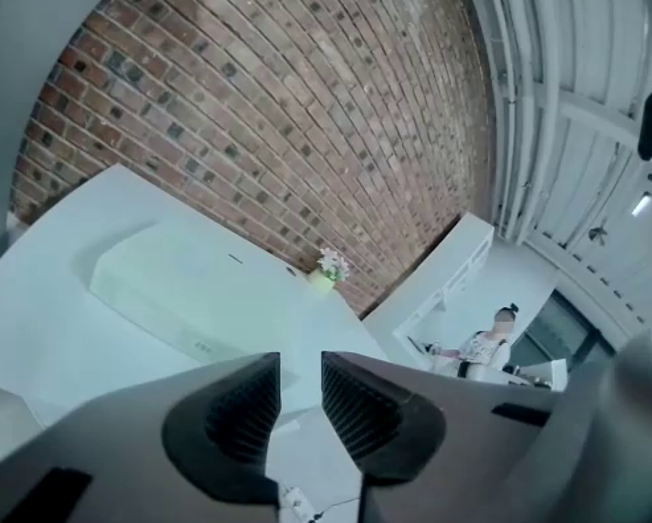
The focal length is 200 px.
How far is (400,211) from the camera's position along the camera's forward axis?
45.12 inches

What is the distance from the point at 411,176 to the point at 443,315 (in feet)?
6.162

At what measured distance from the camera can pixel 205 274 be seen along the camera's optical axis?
308 millimetres

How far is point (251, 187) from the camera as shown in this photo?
2.138ft

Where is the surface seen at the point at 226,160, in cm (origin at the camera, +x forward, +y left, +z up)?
(55.3, 31.6, 32.6)

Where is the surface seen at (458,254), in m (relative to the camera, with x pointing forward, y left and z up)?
(1.438, -1.043, 0.046)

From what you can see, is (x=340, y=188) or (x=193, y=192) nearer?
(x=193, y=192)

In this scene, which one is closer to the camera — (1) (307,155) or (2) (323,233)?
(1) (307,155)

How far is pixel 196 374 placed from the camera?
0.075 m

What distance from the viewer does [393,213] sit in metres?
1.128

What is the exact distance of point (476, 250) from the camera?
1395mm

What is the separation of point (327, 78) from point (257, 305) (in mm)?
738

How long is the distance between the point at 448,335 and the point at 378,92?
243.2 cm

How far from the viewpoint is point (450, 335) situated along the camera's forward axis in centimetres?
208.4

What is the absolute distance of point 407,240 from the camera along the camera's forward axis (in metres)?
1.386

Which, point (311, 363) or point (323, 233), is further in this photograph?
point (323, 233)

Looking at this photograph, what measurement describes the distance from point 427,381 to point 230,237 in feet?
2.310
